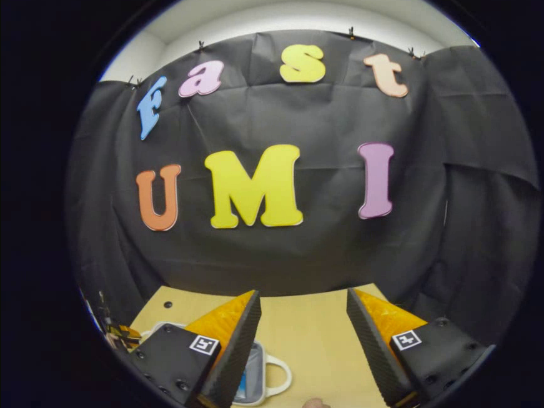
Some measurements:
Measured in 3D, the distance from the surface at (x=396, y=268) to the surface at (x=267, y=253) is 560 millimeters.
The estimated depth of the surface at (x=276, y=233) from the camera is 722 millimeters.
The estimated distance from the surface at (x=276, y=233) to the surface at (x=358, y=156) is 427 millimeters.
The scene depth at the surface at (x=396, y=268) is 725 millimeters.
